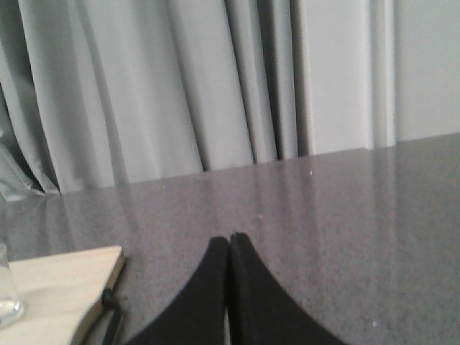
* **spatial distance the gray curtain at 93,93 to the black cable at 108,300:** 49 centimetres
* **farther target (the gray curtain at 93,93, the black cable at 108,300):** The gray curtain
